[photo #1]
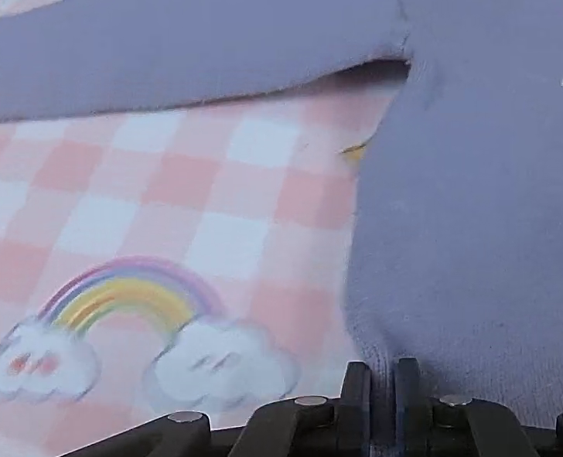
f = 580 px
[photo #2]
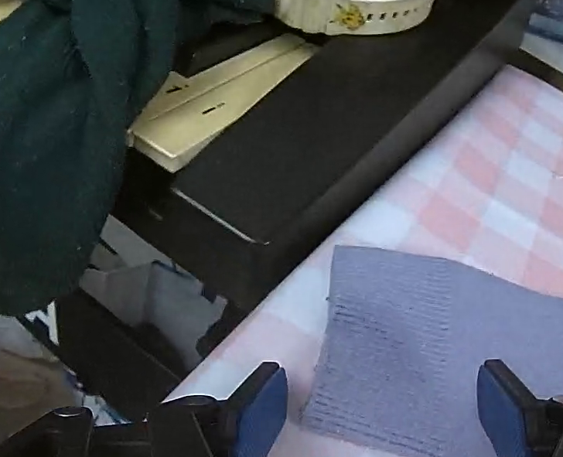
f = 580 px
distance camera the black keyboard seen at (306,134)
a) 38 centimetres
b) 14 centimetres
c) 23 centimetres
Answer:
c
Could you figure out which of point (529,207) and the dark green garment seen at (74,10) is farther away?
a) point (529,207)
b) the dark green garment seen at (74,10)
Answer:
a
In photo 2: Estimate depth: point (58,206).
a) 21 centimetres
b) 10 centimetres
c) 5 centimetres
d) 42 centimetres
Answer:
a
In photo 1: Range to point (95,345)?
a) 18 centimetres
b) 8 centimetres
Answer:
a
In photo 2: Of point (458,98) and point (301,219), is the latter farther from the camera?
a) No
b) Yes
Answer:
a
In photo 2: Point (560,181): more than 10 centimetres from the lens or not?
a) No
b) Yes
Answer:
b
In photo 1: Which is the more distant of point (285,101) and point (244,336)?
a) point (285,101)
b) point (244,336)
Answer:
a
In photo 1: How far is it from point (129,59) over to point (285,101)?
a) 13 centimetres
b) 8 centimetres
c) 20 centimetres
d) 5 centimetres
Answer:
b
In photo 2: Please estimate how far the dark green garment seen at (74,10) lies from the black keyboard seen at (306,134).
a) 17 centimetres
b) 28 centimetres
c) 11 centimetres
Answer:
c
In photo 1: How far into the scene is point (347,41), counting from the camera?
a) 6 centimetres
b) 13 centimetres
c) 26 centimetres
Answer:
c
